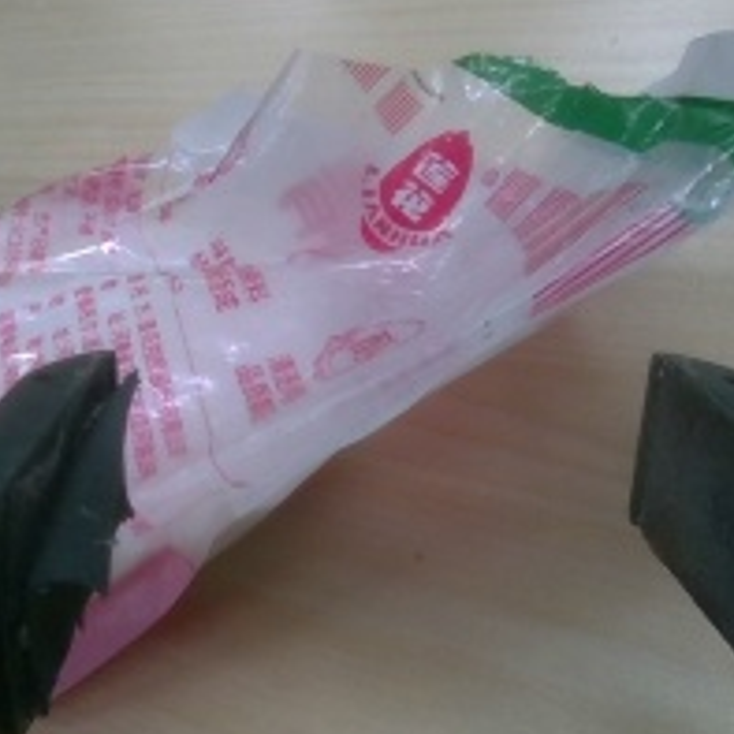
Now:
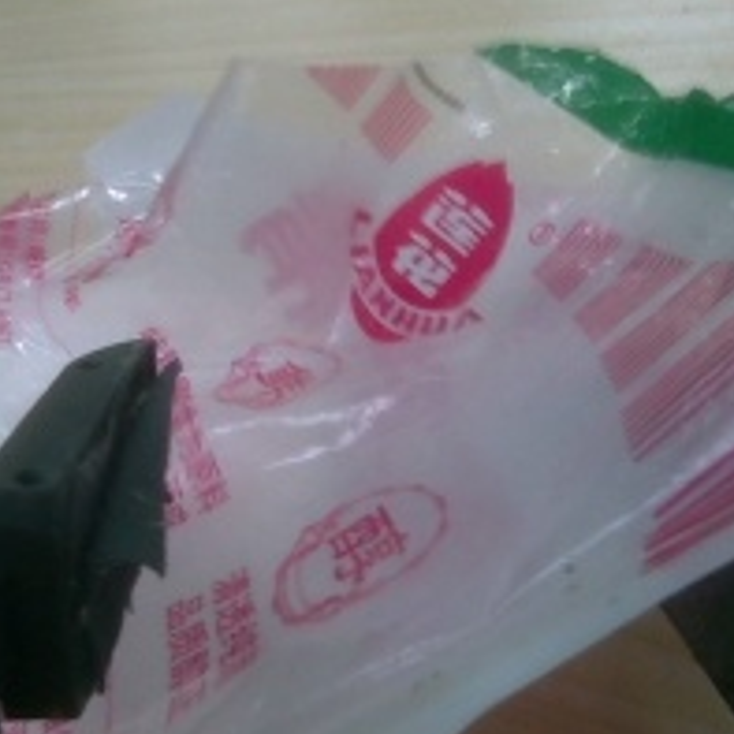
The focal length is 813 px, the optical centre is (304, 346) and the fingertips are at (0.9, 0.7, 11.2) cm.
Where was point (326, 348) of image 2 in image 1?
[343, 254]
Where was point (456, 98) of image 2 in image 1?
[438, 91]
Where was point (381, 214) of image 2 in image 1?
[385, 168]
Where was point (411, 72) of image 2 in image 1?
[409, 75]
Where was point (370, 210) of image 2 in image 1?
[377, 165]
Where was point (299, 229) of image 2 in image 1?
[327, 178]
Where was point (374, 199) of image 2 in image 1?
[380, 158]
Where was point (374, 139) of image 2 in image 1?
[382, 118]
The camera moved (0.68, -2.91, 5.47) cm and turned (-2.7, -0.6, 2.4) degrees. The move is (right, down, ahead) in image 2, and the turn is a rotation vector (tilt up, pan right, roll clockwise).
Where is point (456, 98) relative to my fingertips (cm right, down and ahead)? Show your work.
Match in image 1: (438, 91)
Lens distortion: small
With the camera's turn undone = (438, 91) rotated by (2.7, 0.6, -2.4) degrees = (437, 42)
Shift in y = 42 - 98 = -56 px
Pixels from centre = 42 - 346 = -304 px
Depth = (focal length * move down - pixels from centre * move ahead) / shift = (813 * (-2.91) - (-304) * 5.47) / (-56) = (-2365.83 - (-1662.88)) / (-56) = -702.95 / (-56) = 12.6 cm
Right of the camera = (x - centre x) * depth / focal length = (456 - 304) * 12.6 / 813 = 2.4 cm
Down from the camera = (y - centre y) * depth / focal length = (98 - 346) * 12.6 / 813 = -3.8 cm
Offset = (right, down, depth) - fingertips = (2.4, -3.8, 12.6) - (0.9, 0.7, 11.2) = (1.5, -4.5, 1.4) cm
If I closed now, would that point be between the fingertips? no
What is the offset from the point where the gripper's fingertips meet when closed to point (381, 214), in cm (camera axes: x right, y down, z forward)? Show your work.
Match in image 1: (385, 168)
Lens distortion: small
With the camera's turn undone = (385, 168) rotated by (2.7, 0.6, -2.4) degrees = (386, 124)
Shift in y = 124 - 214 = -90 px
Pixels from centre = 124 - 346 = -222 px
Depth = (focal length * move down - pixels from centre * move ahead) / shift = (813 * (-2.91) - (-222) * 5.47) / (-90) = (-2365.83 - (-1214.34)) / (-90) = -1151.49 / (-90) = 12.8 cm
Right of the camera = (x - centre x) * depth / focal length = (381 - 304) * 12.8 / 813 = 1.2 cm
Down from the camera = (y - centre y) * depth / focal length = (214 - 346) * 12.8 / 813 = -2.1 cm
Offset = (right, down, depth) - fingertips = (1.2, -2.1, 12.8) - (0.9, 0.7, 11.2) = (0.3, -2.8, 1.6) cm
If I closed now, would that point be between the fingertips? no
